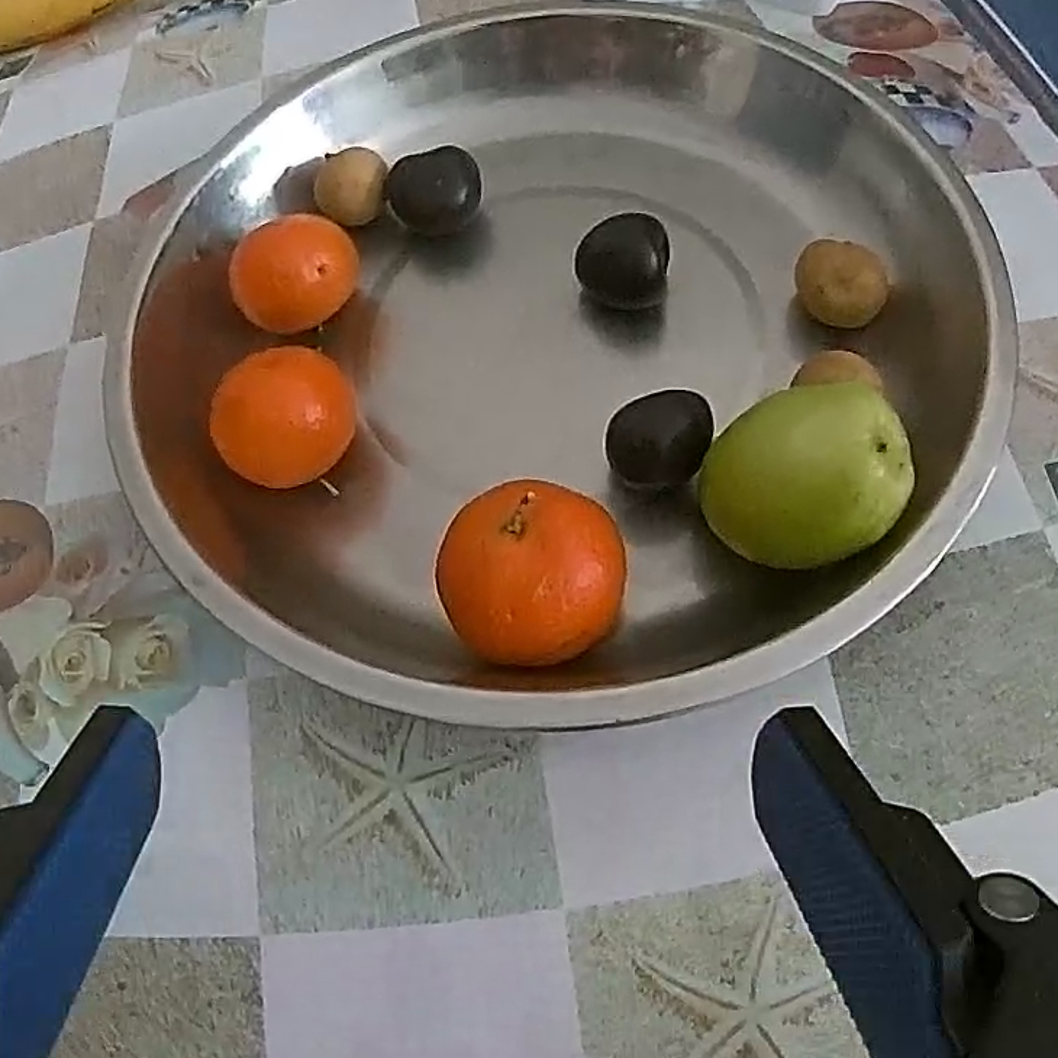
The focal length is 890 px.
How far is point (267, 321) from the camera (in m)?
0.247
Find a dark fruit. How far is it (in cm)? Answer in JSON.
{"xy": [658, 436], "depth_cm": 19.6}
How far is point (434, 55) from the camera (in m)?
0.276
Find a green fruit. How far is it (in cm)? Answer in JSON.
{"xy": [803, 483], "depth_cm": 16.3}
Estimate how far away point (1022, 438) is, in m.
0.200
